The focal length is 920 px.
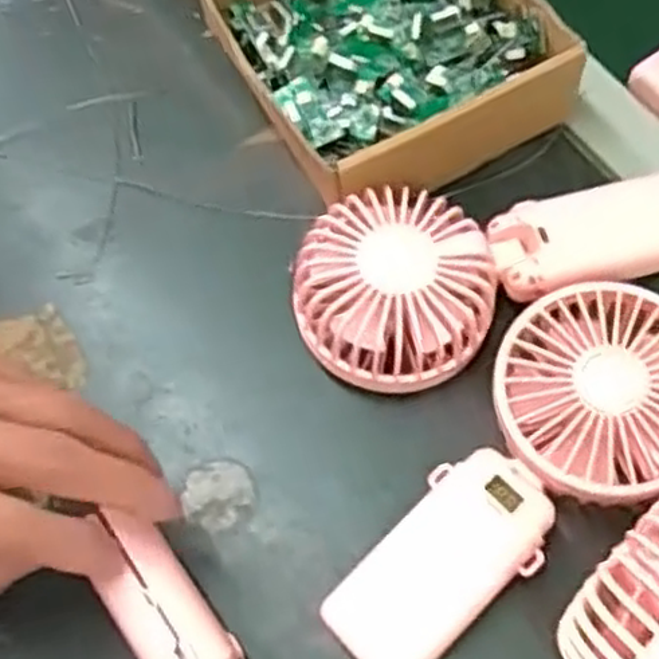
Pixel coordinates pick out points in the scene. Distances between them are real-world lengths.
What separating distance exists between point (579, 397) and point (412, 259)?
89 mm

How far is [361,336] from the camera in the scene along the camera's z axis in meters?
0.384

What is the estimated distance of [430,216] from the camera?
40.3 cm

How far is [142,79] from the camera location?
1.648 feet

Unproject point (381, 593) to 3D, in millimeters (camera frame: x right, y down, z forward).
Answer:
(20, 99, 352)

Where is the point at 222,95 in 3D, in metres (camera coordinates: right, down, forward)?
(-0.057, -0.125, 0.492)

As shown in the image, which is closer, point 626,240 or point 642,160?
point 626,240

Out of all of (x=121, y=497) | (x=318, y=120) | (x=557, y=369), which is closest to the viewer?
(x=121, y=497)

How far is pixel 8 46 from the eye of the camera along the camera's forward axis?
519 mm

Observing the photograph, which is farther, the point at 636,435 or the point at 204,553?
the point at 204,553

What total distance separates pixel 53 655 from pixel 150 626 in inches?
2.82

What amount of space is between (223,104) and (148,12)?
8.5 centimetres

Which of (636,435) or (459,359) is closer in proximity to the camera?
(636,435)

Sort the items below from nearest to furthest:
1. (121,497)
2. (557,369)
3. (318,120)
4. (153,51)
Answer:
(121,497), (557,369), (318,120), (153,51)

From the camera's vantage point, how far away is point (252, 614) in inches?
15.07

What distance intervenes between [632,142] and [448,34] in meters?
0.108

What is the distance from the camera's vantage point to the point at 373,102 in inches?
17.69

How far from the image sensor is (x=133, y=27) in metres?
0.524

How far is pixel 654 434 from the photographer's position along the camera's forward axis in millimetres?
356

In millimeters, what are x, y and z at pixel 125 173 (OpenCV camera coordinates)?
(-104, -80, 475)

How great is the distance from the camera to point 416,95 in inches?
17.74

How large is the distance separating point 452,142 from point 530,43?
74 mm

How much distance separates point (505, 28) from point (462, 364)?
0.612 feet
